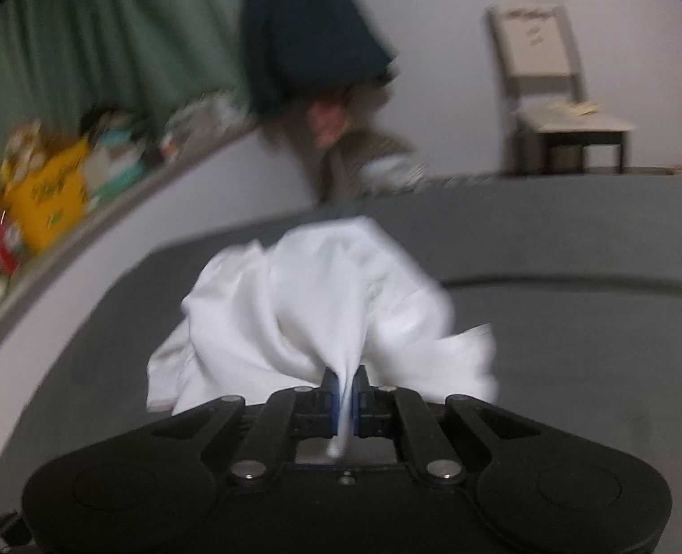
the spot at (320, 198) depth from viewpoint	64.4 in
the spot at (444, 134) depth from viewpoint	55.0 in
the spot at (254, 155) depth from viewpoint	46.2 in
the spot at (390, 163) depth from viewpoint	52.6 in
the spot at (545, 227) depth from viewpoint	12.8 in
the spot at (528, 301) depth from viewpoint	9.8 in
